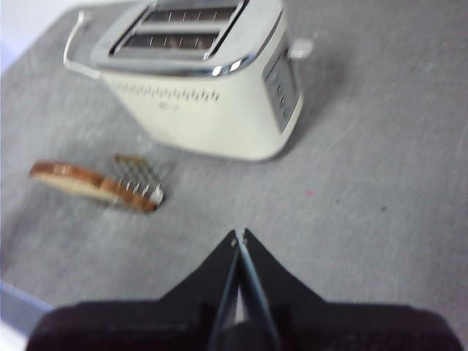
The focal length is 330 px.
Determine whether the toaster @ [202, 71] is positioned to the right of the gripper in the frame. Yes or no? no
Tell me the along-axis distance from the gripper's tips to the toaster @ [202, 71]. ~259 mm
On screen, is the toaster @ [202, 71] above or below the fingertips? above
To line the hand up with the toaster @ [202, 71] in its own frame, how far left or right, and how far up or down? left: 40 mm, then up: 48 mm
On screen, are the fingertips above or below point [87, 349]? above
